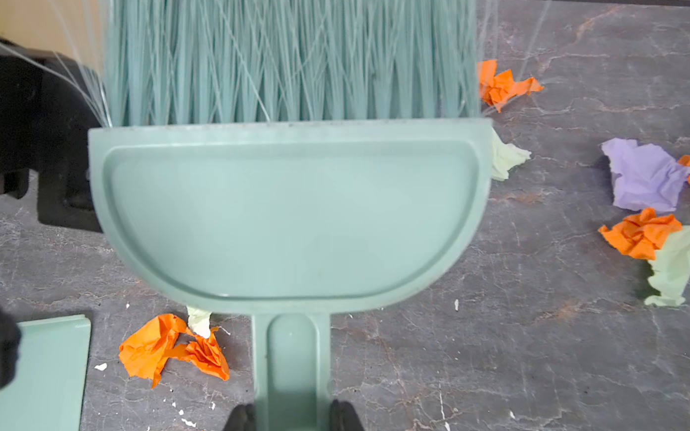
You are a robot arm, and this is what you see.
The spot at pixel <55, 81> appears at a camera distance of 0.113 meters.
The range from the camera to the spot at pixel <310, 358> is 0.091 meters.
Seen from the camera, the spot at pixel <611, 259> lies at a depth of 0.326 meters.
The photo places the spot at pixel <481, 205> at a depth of 0.104 meters.
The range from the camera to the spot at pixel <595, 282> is 0.316 meters.
